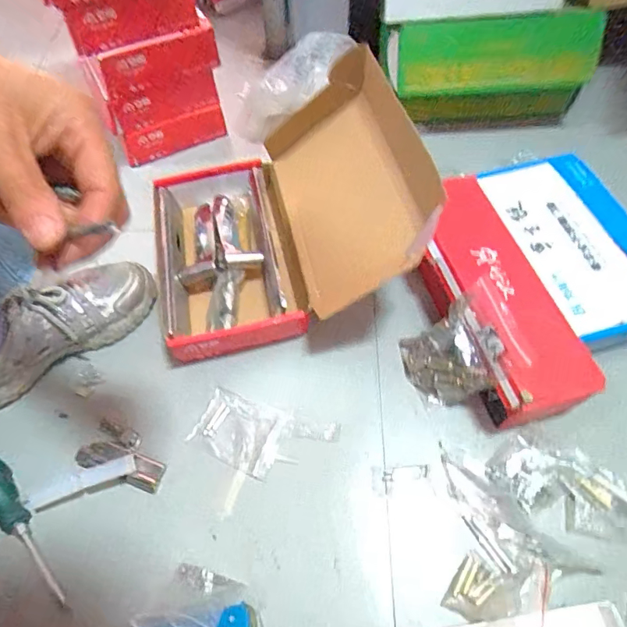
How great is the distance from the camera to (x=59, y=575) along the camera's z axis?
41.4 centimetres

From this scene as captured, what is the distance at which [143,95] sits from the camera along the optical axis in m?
0.599

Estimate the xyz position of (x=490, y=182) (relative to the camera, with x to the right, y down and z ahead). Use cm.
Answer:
(22.2, -16.4, 56.7)

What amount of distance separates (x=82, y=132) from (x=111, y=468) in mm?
359

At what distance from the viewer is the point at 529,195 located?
0.553 m

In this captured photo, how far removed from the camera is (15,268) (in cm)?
42.5

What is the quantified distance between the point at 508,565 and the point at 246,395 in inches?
11.70

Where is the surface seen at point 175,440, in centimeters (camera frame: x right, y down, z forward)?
(-14.7, 13.4, 47.8)

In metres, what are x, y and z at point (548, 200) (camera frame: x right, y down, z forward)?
(0.289, -0.139, 0.555)

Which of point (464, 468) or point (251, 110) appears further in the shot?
point (251, 110)

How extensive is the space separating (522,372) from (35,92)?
1.368 ft

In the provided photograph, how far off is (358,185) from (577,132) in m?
0.411

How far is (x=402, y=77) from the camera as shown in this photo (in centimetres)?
65.5

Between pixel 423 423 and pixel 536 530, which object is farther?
pixel 423 423

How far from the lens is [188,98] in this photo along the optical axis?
0.652 m

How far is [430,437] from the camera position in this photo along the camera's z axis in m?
0.472

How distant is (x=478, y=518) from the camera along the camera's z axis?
42.5cm

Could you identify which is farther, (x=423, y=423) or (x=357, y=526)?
(x=423, y=423)

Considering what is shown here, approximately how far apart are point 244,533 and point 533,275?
40.7 centimetres

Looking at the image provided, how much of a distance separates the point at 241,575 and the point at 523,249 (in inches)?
17.88

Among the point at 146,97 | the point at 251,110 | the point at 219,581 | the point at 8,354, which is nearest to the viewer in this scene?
the point at 219,581

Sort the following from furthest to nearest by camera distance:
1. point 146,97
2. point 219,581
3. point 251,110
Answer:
point 251,110 > point 146,97 > point 219,581

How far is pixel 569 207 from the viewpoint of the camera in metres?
0.555
